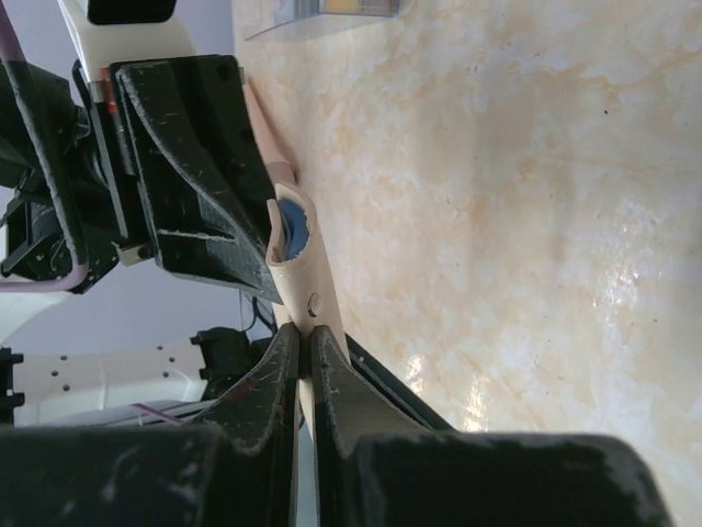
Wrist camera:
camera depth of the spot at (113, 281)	80.4 centimeters.
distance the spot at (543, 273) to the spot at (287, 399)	23.2 centimeters.
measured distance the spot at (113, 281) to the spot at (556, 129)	76.4 centimeters.
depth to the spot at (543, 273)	28.3 centimeters.
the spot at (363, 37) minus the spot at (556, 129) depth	14.9 centimeters.
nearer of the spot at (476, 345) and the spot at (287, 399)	The spot at (287, 399).
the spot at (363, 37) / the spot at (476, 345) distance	27.2 centimeters.
